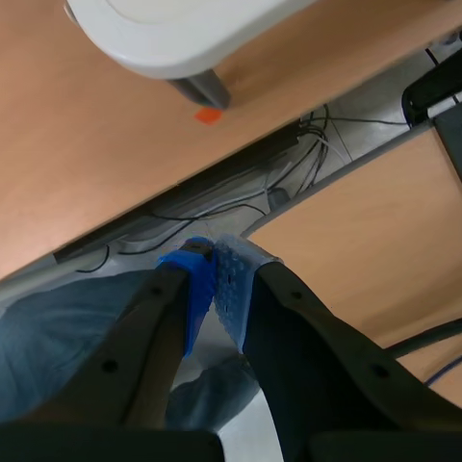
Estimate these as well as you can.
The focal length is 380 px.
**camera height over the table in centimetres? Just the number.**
43

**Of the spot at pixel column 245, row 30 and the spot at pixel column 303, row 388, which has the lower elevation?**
spot at pixel column 245, row 30

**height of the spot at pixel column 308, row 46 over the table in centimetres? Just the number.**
0

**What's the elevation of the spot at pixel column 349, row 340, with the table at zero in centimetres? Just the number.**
35

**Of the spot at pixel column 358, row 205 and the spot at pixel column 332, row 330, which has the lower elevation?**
spot at pixel column 358, row 205

